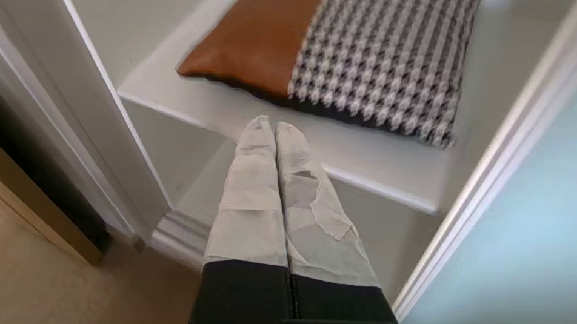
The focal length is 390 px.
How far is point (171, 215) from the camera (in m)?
1.144
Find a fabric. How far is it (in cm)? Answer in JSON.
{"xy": [377, 72], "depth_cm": 53.8}
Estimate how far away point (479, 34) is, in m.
0.690
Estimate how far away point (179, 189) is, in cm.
113.0
